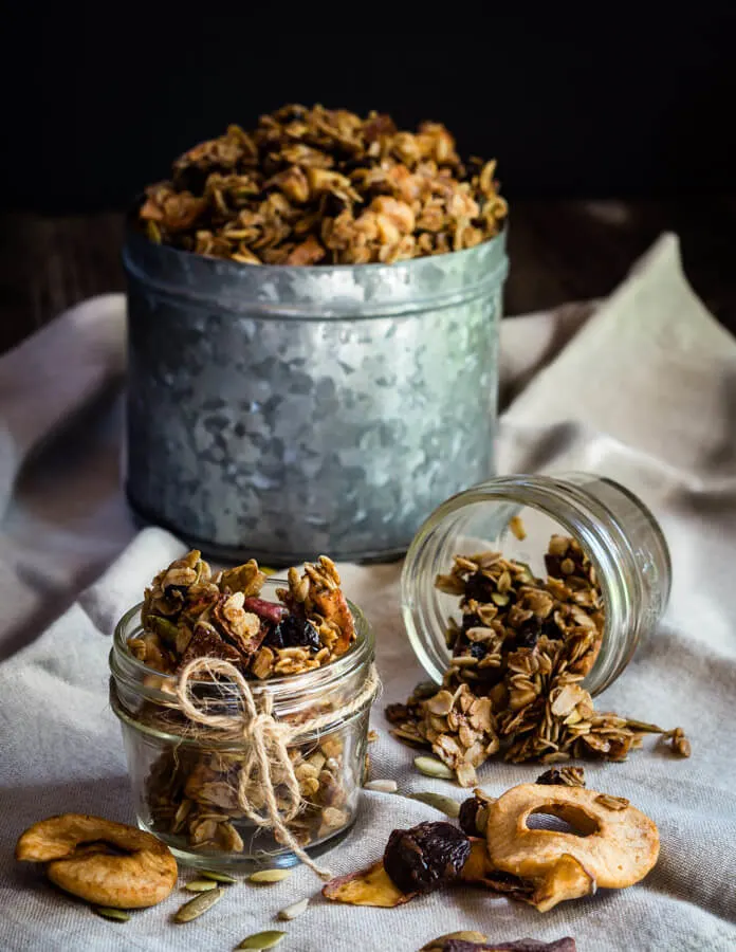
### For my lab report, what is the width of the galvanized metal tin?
That'd be about 129 millimeters.

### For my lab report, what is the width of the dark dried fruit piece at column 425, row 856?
That'd be about 23 millimeters.

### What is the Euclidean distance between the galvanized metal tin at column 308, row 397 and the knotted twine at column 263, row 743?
I get 200 millimeters.

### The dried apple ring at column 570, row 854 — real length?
It's 46 millimeters long.

